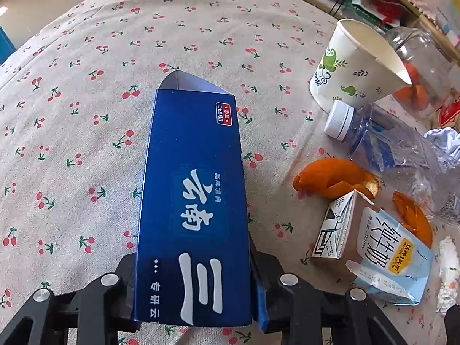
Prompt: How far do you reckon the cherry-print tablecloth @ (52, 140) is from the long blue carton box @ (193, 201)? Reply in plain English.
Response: A string stretched from the cherry-print tablecloth @ (52, 140) to the long blue carton box @ (193, 201) would measure 0.140 m.

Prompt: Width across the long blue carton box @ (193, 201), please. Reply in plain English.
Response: From the image, the width of the long blue carton box @ (193, 201) is estimated at 0.038 m.

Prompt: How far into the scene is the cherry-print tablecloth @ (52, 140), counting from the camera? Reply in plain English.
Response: The depth of the cherry-print tablecloth @ (52, 140) is 0.157 m.

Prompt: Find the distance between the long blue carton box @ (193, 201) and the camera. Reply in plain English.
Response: From where the picture was taken, the long blue carton box @ (193, 201) is about 0.085 m away.

